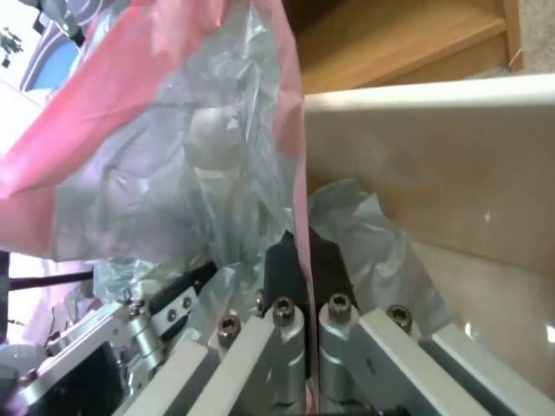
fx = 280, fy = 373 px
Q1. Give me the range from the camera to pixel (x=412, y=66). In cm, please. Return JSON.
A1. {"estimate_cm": 45.0}

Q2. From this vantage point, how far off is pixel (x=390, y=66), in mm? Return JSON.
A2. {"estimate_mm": 458}

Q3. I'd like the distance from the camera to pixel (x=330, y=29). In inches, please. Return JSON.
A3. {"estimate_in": 22.8}

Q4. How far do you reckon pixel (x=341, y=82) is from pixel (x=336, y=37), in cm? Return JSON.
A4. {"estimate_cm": 9.9}

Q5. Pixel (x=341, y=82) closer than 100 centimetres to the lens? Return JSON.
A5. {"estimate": true}

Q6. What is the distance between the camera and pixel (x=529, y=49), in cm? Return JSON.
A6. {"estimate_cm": 38.8}

